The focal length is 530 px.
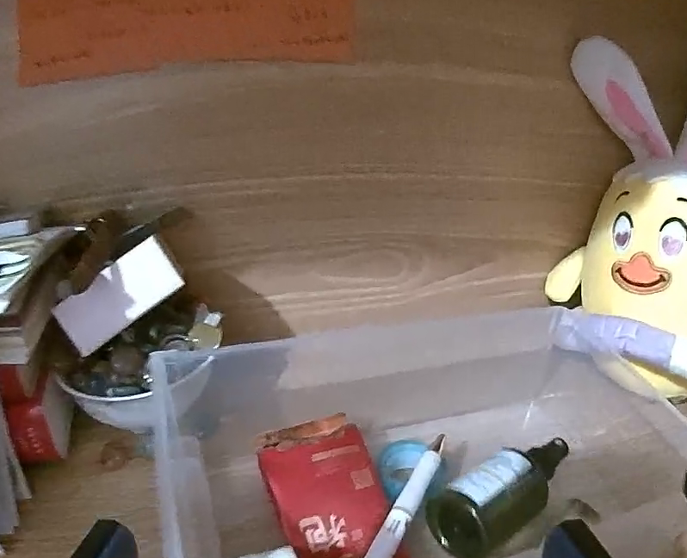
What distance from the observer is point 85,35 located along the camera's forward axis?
0.270m

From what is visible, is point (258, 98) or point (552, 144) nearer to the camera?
point (258, 98)

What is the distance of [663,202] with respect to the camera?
0.319m

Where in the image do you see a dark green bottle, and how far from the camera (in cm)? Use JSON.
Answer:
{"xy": [492, 505], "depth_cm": 22.0}

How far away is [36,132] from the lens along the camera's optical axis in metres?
0.285

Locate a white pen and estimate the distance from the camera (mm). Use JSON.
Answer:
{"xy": [398, 522], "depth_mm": 224}

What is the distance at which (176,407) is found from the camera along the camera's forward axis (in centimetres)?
26.5

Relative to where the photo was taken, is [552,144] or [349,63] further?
[552,144]

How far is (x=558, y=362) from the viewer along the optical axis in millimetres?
333

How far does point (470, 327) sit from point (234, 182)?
176 mm

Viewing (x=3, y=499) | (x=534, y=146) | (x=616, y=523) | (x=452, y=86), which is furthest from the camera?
(x=534, y=146)

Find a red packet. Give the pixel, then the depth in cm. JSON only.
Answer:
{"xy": [333, 513], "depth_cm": 23.8}

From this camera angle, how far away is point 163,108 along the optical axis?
305 millimetres

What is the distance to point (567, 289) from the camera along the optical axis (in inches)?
16.44

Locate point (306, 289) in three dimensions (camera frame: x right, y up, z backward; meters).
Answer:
(-0.027, -0.008, -0.387)

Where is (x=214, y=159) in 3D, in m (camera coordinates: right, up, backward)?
(-0.082, 0.079, -0.330)

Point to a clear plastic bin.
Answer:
(342, 341)

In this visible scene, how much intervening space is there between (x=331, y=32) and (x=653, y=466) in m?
0.322

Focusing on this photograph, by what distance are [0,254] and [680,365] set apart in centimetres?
38.8

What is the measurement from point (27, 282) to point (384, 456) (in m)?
0.210

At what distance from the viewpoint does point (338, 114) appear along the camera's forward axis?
339 mm
